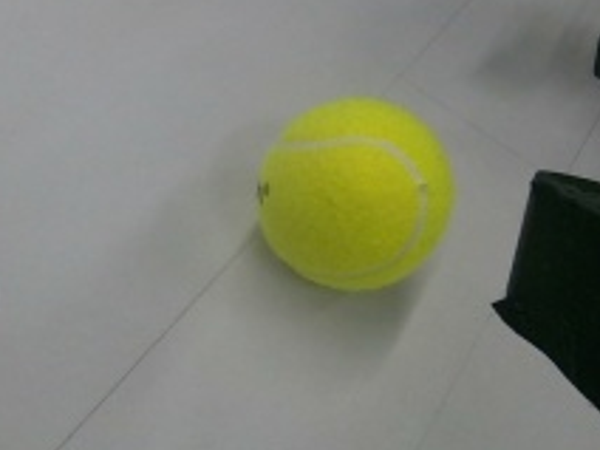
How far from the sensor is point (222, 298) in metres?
0.22

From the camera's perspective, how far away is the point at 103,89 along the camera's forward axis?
0.26m

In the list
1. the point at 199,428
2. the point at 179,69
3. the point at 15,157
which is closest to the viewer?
the point at 199,428

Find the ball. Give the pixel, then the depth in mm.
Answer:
[355, 193], 192 mm

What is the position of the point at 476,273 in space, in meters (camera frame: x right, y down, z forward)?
(0.072, 0.020, 0.265)

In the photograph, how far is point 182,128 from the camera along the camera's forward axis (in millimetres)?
259

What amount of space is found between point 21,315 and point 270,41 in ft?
0.60

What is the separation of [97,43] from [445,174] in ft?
0.54

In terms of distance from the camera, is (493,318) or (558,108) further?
(558,108)

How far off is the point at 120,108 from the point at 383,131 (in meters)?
0.12

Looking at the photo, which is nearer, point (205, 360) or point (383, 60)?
point (205, 360)

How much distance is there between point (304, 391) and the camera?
0.692ft

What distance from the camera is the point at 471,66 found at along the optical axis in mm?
345

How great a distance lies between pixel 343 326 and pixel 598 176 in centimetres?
16.9

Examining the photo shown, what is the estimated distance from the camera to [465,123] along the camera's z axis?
31.7cm

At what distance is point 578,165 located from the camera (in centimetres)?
32.3

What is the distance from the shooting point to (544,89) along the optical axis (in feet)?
1.15

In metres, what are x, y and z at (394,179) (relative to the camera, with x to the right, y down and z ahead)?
(0.028, -0.014, 0.193)
